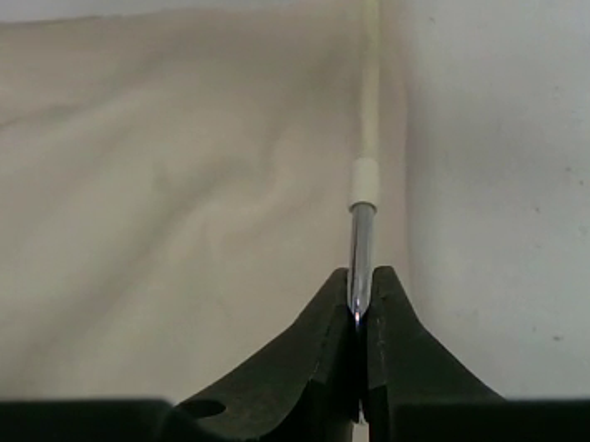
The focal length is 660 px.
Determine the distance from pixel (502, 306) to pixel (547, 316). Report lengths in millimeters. Approximately 19 millimeters.
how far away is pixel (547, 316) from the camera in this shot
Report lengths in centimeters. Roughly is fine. 26 centimeters.
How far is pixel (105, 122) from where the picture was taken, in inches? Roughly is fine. Depth: 13 inches.
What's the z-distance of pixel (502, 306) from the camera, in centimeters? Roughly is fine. Around 27 centimeters.
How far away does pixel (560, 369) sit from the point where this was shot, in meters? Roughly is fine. It's roughly 0.25 meters from the lens.
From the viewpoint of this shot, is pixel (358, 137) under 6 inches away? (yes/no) no
